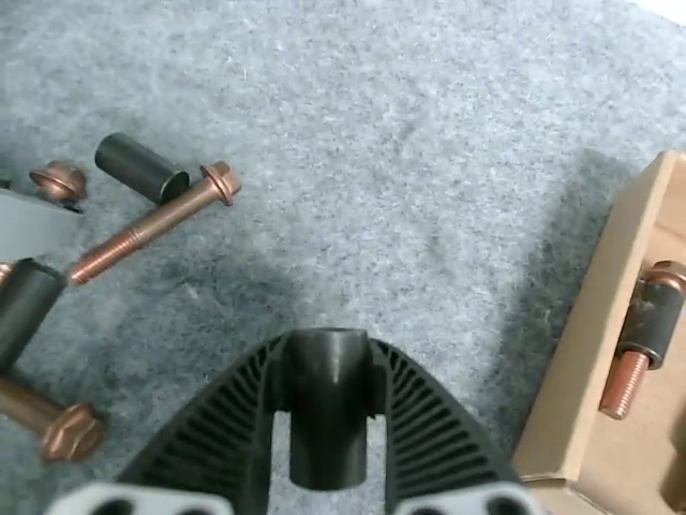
Q1. Are the camera and the spot at pixel [9, 378] separated by more than 0.4 meters? Yes or no?
A1. No

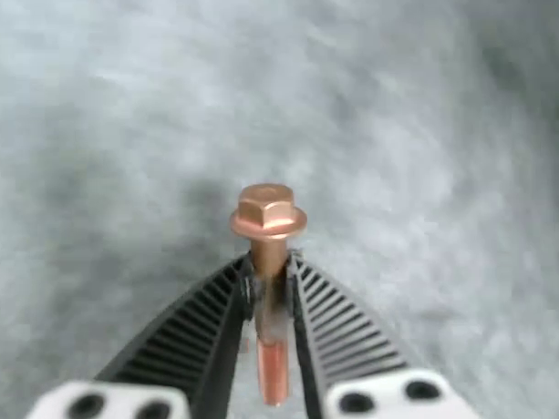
Q2. Are the camera and the copper bolt at [267, 252] separated by more than 0.058 meters? Yes or no?
A2. Yes

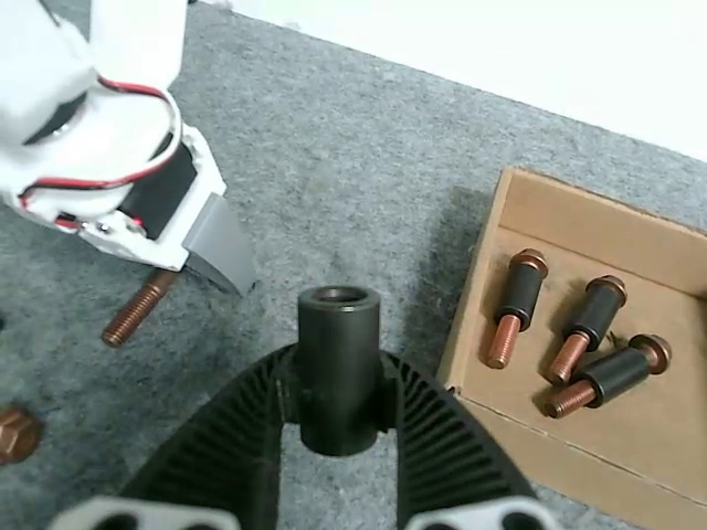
Q3. Are the camera and the spot at pixel [499, 489] separated by more than 0.036 meters? Yes or no?
A3. Yes

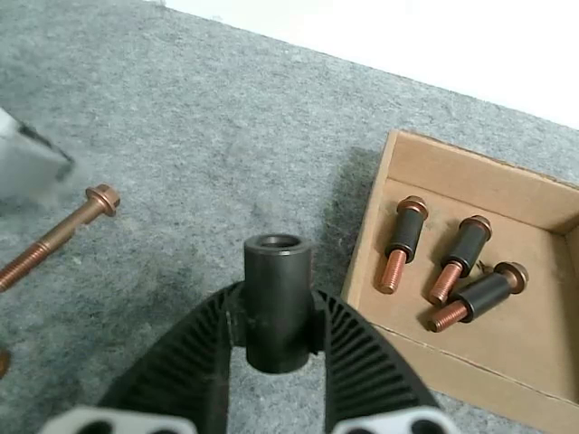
Q4. Are the camera and the cardboard box at [507, 185] separated by more than 0.5 meters? Yes or no?
A4. No

